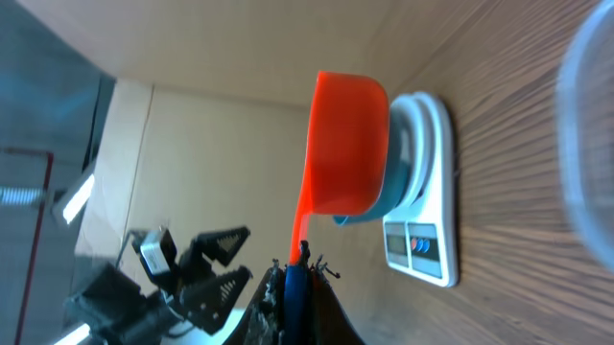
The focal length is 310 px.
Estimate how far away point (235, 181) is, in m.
1.141
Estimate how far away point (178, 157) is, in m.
1.118
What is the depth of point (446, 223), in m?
0.309
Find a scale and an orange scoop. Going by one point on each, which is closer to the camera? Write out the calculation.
Scale: at (418, 221), depth ≈ 35.2 cm
Orange scoop: at (350, 116), depth ≈ 11.5 cm
Compare the depths: 11.5 < 35.2
Closer: orange scoop
